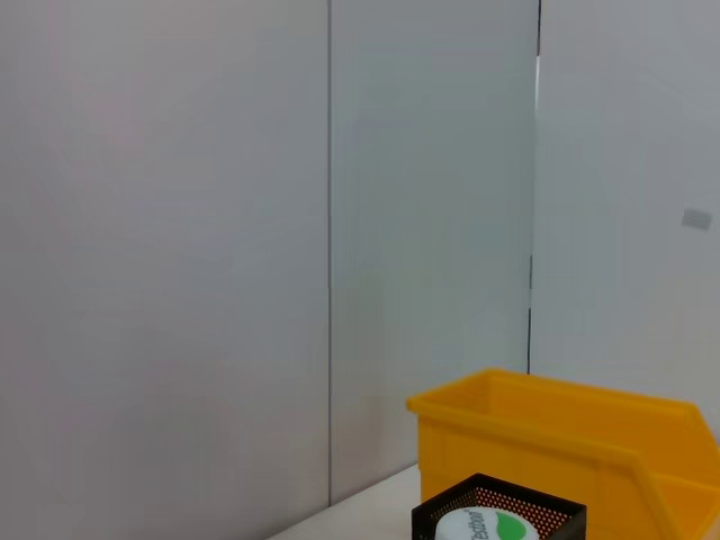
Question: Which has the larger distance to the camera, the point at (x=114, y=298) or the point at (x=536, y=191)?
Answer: The point at (x=536, y=191).

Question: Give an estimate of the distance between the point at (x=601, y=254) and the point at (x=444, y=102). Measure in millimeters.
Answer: 313 mm.

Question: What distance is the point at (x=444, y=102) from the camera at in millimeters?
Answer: 724 mm.

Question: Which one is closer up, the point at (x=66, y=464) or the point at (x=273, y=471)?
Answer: The point at (x=66, y=464).

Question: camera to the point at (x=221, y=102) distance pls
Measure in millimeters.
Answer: 495 mm.

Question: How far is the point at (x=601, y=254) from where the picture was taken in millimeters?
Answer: 882 mm.

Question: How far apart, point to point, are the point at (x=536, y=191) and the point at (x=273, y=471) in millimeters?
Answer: 539 mm.

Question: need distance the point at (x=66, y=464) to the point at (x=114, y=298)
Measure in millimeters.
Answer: 107 mm.

